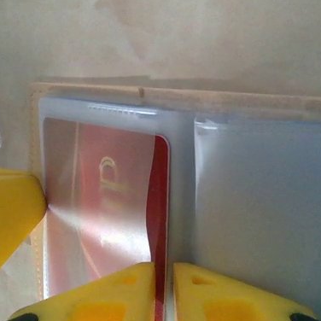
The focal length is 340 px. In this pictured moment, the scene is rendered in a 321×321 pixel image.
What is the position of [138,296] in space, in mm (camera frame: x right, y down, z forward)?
(-5, 28, 71)

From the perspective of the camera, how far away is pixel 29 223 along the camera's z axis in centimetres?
11.5

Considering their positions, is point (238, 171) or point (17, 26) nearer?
point (238, 171)

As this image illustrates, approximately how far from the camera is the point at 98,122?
0.333 ft

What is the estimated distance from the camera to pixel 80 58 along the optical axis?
10.9cm

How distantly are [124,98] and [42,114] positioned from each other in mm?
40

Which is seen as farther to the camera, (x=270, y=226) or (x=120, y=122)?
(x=120, y=122)

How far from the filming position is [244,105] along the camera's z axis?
76 millimetres

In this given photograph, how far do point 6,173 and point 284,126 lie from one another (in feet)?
0.32

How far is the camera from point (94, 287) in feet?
0.25

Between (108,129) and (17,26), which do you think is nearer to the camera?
(108,129)

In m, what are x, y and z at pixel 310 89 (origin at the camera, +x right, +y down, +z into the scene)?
(0.031, -0.014, 0.068)

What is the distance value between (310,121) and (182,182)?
33 mm

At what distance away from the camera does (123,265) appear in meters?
0.10

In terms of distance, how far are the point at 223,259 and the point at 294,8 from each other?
0.06 m

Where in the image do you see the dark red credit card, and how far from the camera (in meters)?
[103, 191], 0.104 meters

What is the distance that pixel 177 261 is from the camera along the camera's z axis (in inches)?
3.51

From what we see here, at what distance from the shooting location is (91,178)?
0.11 m
